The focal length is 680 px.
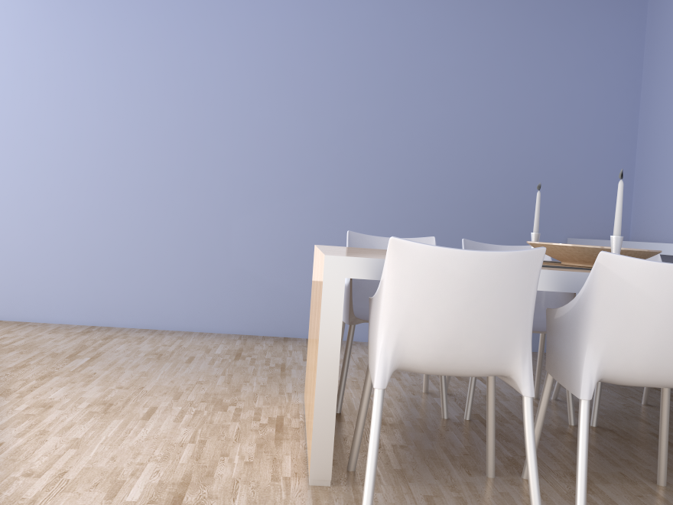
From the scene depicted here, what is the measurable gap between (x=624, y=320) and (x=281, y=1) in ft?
11.9

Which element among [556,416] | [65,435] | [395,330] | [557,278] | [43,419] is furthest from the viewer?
[556,416]

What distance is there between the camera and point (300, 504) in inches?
77.7

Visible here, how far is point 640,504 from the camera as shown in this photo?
2.16 metres

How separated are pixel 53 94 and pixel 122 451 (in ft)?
10.4

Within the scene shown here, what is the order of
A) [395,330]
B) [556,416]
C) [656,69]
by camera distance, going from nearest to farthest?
[395,330] < [556,416] < [656,69]

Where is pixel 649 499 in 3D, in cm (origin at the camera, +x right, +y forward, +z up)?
(101, 221, -80)

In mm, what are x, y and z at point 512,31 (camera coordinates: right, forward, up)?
(1254, 4823, 1577)

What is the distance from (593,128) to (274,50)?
236cm

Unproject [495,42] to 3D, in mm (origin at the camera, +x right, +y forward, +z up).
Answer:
(1138, 4818, 1498)

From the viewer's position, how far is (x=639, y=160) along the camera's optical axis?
486 centimetres

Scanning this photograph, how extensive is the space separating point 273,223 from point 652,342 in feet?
10.5

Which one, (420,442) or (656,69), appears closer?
(420,442)

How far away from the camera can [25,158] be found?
4.65 meters

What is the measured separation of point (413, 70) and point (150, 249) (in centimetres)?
224

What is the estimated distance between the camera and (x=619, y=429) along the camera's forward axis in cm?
302

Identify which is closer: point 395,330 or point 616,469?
point 395,330

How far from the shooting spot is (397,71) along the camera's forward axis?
478 centimetres

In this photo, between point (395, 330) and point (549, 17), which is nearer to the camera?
point (395, 330)

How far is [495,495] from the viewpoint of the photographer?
2.15 m

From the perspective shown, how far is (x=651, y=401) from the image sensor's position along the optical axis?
3.61 metres

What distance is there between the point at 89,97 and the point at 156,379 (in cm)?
231

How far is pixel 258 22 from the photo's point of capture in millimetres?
4708
